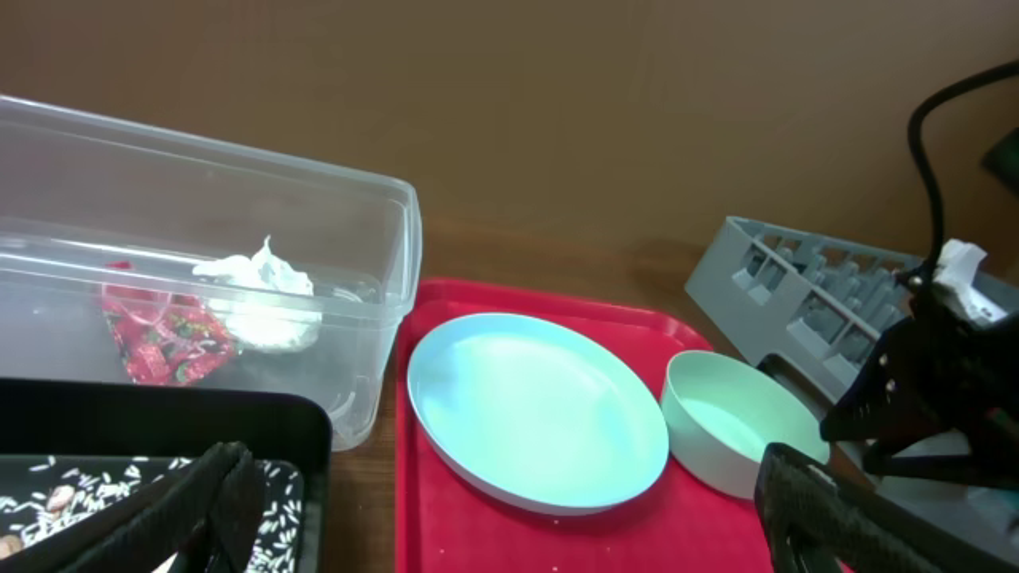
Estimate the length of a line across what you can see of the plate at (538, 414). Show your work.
Real span ≈ 18.0 cm
Edges: (410, 364), (663, 466)
Apparent span = √((663 − 410)² + (466 − 364)²) = 273 px
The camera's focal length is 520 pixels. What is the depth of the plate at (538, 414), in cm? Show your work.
Distance from the camera = focal length × real span ÷ apparent span = 520 × 18.0 ÷ 273 = 34.3 cm
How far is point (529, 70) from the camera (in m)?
0.55
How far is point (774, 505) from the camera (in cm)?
8.9
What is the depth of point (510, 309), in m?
0.48
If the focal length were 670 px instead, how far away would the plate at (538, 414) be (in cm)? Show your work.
Distance from the camera = focal length × real span ÷ apparent span = 670 × 18.0 ÷ 273 = 44.2 cm
